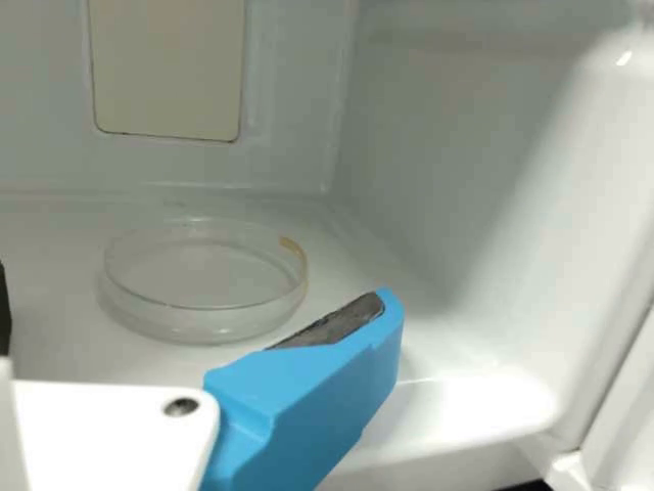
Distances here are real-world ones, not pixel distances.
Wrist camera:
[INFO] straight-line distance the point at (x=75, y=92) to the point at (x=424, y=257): 254 mm.
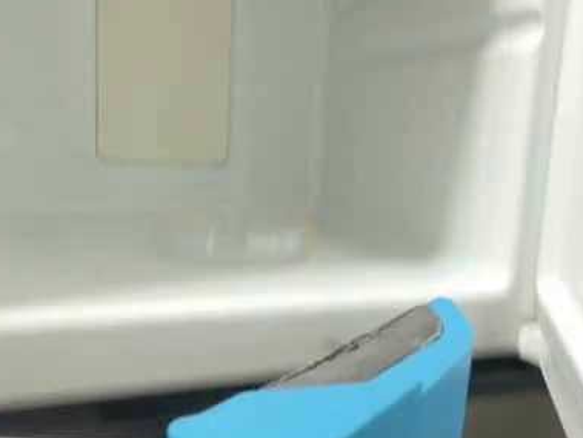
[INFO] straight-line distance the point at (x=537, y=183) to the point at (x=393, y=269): 94 mm.
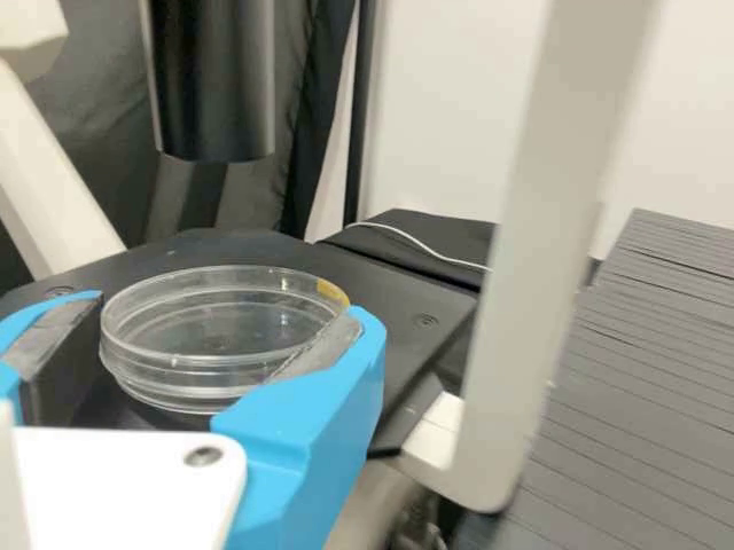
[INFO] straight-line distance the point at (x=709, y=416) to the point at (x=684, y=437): 29 mm.
